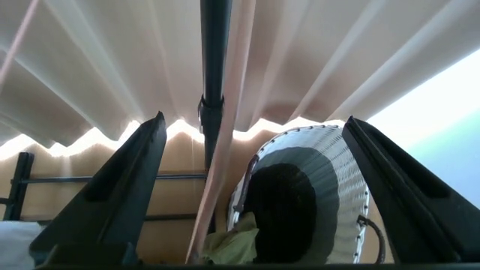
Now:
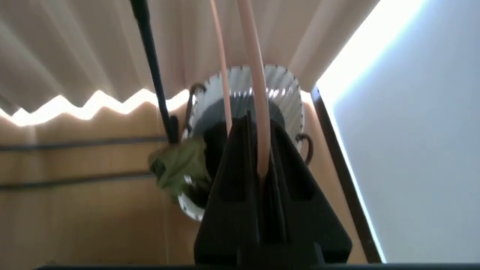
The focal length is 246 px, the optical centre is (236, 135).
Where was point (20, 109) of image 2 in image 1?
[56, 143]
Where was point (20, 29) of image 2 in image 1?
[62, 82]
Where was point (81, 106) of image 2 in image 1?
[116, 139]
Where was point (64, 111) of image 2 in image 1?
[98, 142]
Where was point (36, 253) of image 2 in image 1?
out of view
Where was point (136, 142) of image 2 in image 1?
[170, 176]
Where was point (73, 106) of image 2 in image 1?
[108, 139]
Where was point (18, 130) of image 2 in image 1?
[53, 161]
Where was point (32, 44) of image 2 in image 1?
[73, 93]
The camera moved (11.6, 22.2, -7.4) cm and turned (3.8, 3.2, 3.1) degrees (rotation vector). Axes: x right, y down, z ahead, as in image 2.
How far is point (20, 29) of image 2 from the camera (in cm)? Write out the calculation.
In image 1: (62, 82)
Lens distortion: small
With the camera's turn undone = (62, 82) rotated by (-3.8, -3.2, -3.1) degrees = (40, 107)
Disparity in y = 107 − 29 = 78 px
Pixels from centre = 107 − 135 = -28 px
Depth = (focal length × move down − pixels from centre × move ahead) / disparity = (246 × 22.2 − (-28) × (-7.4)) / 78 = (5461.2 − 207.2) / 78 = 5254 / 78 = 67.4 cm
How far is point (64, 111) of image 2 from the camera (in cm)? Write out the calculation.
In image 1: (98, 142)
Lens distortion: small
With the camera's turn undone = (98, 142) rotated by (-3.8, -3.2, -3.1) degrees = (80, 167)
Disparity in y = 167 − 111 = 56 px
Pixels from centre = 167 − 135 = 32 px
Depth = (focal length × move down − pixels from centre × move ahead) / disparity = (246 × 22.2 − 32 × (-7.4)) / 56 = (5461.2 − (-236.8)) / 56 = 5698 / 56 = 101.8 cm
